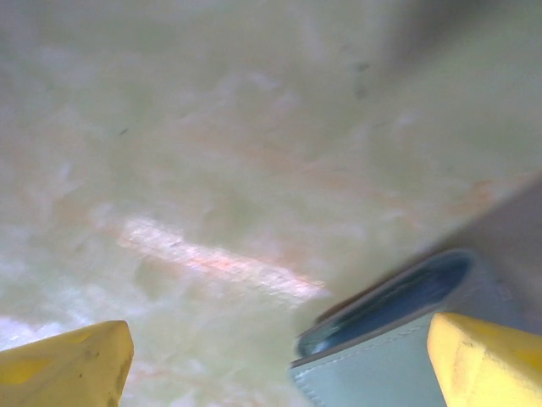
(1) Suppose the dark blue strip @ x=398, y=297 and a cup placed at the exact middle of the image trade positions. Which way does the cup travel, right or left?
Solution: right
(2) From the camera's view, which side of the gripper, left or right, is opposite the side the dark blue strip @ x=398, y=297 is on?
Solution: left
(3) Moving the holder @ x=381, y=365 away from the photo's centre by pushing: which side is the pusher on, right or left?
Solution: left
